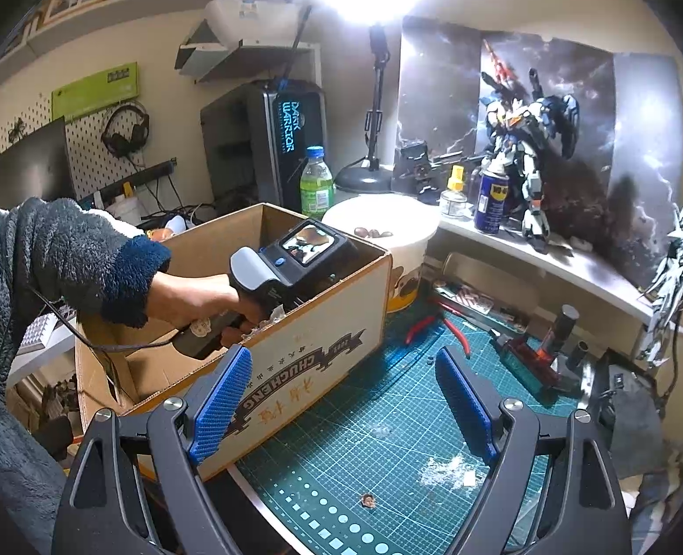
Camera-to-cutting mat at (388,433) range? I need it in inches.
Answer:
~10.5 inches
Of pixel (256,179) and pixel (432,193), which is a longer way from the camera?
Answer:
pixel (256,179)
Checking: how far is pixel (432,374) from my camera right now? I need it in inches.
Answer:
~13.1 inches
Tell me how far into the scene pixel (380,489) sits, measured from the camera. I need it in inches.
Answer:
~8.3 inches
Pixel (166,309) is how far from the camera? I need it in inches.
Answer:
~8.0 inches
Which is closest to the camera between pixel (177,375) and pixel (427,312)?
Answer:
pixel (177,375)
